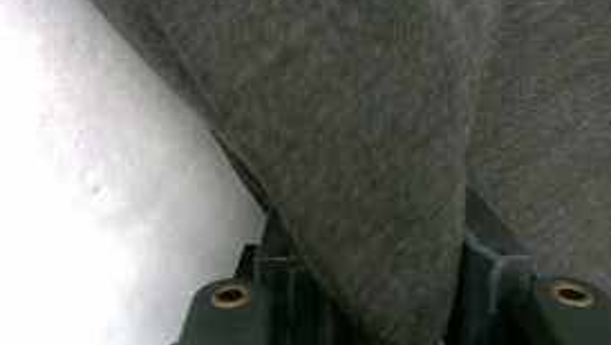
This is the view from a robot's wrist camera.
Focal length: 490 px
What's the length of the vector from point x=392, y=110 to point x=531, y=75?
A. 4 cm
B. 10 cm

B

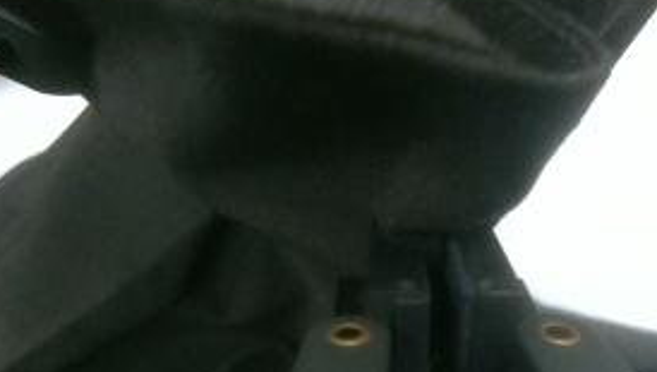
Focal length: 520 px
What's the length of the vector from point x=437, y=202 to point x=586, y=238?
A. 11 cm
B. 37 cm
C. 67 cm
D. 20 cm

D

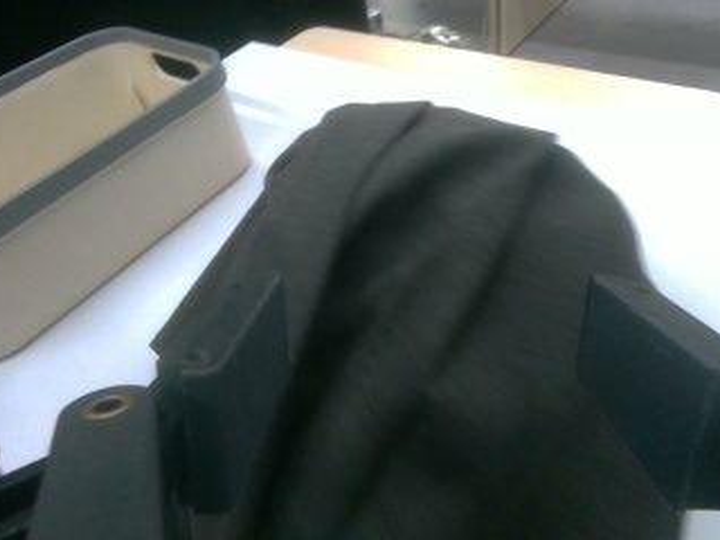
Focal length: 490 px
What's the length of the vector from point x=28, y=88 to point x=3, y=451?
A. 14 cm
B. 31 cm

B

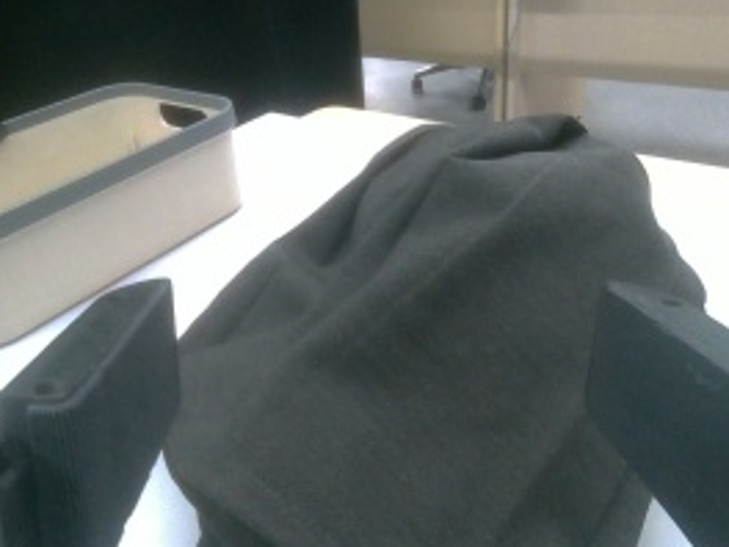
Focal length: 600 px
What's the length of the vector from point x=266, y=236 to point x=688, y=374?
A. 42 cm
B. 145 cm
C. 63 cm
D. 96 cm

A

